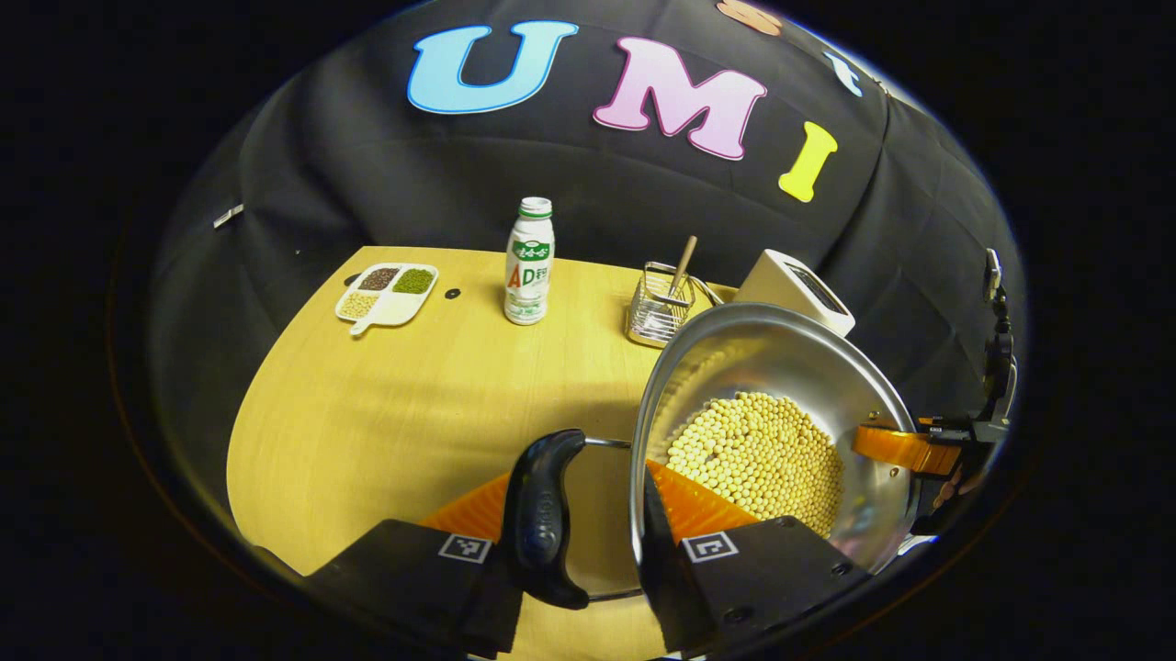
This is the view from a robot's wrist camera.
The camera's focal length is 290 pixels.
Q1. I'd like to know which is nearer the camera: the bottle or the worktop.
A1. worktop

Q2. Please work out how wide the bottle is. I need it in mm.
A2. 60

